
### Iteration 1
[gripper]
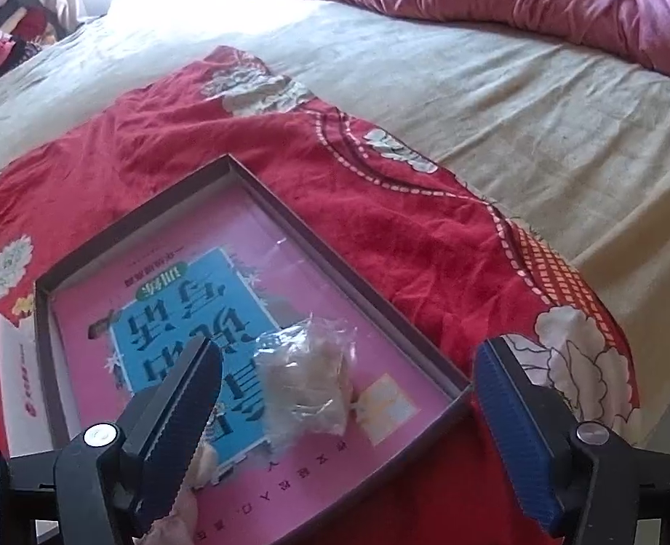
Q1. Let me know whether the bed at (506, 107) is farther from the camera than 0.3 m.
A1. Yes.

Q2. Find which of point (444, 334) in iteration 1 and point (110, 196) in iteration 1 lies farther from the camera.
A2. point (110, 196) in iteration 1

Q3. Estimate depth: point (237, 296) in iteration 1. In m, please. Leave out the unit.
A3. 0.323


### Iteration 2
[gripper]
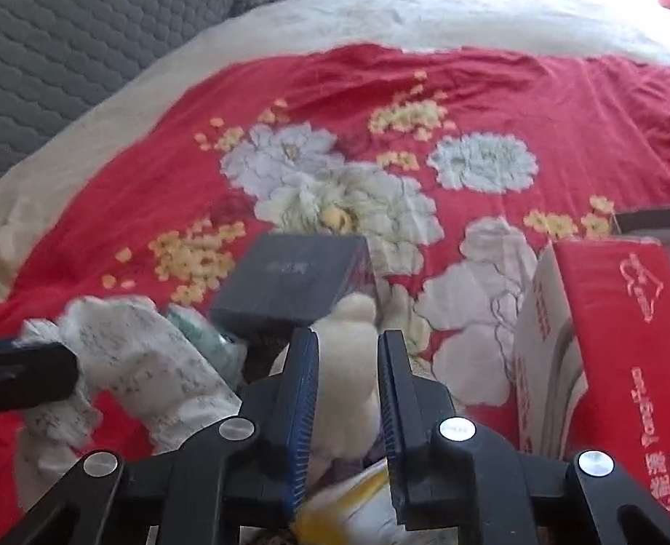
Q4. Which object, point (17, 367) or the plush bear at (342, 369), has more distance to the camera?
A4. plush bear at (342, 369)

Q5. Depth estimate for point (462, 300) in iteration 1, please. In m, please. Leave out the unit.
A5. 0.277

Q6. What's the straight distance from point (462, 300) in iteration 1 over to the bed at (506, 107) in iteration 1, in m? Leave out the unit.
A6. 0.232


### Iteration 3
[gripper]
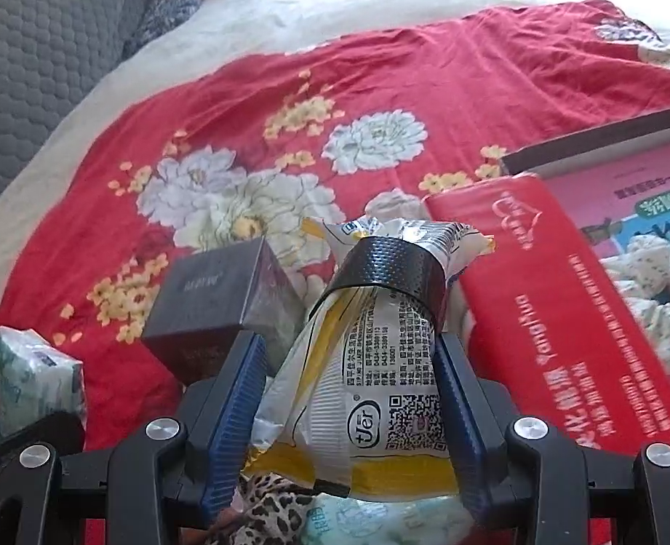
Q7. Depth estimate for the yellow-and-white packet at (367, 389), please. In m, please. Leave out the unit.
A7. 0.105

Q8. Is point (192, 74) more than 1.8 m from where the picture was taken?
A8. No.

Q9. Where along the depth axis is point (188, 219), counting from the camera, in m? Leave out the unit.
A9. 0.433

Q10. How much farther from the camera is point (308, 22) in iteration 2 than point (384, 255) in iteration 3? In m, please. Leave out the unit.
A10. 0.758

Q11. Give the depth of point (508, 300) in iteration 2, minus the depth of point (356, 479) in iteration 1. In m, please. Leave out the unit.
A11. 0.052

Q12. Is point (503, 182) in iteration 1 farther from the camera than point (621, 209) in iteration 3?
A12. Yes.

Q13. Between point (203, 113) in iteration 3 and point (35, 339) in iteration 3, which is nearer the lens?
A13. point (35, 339) in iteration 3

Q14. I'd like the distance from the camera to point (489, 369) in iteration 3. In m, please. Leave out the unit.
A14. 0.156

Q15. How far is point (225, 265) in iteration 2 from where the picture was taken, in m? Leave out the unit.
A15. 0.352

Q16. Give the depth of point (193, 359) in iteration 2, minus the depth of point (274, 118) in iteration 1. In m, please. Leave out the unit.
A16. -0.292

